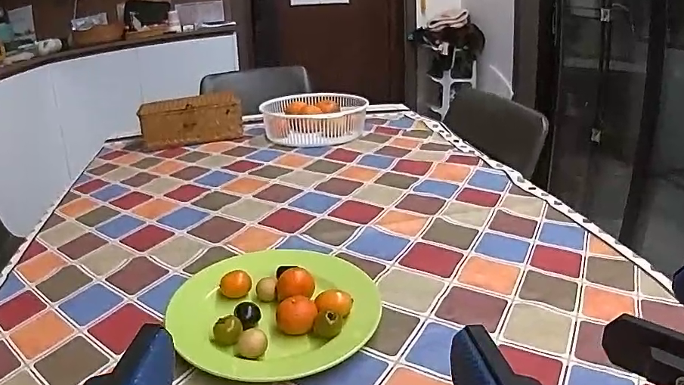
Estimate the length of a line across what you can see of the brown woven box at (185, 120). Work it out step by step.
Real span ≈ 24.7 cm
Edges: (140, 126), (240, 114)
Apparent span = sqrt((240 - 140)^2 + (126 - 114)^2) = 101 px
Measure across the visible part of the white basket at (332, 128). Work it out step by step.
Real span ≈ 23.2 cm
Edges: (263, 122), (365, 117)
Apparent span = sqrt((365 - 263)^2 + (122 - 117)^2) = 102 px
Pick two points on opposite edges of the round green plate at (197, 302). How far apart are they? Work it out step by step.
Real span ≈ 21.7 cm
Edges: (165, 315), (380, 315)
Apparent span = 380 - 165 = 215 px
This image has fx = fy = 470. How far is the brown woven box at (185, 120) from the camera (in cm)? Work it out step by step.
Distance from the camera = focal length * real span / apparent span = 470 * 24.7 / 101 = 114.9 cm
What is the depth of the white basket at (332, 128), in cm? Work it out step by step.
Distance from the camera = focal length * real span / apparent span = 470 * 23.2 / 102 = 106.9 cm
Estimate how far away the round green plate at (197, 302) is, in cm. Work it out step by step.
Distance from the camera = focal length * real span / apparent span = 470 * 21.7 / 215 = 47.4 cm
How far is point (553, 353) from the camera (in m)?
0.39
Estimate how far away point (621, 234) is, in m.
1.51
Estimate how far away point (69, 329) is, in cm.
46.0
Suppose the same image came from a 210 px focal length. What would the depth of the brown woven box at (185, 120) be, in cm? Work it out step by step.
Distance from the camera = focal length * real span / apparent span = 210 * 24.7 / 101 = 51.4 cm
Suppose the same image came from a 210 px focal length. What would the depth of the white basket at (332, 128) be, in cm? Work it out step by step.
Distance from the camera = focal length * real span / apparent span = 210 * 23.2 / 102 = 47.8 cm
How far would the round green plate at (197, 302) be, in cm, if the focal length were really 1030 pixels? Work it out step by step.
Distance from the camera = focal length * real span / apparent span = 1030 * 21.7 / 215 = 104.0 cm
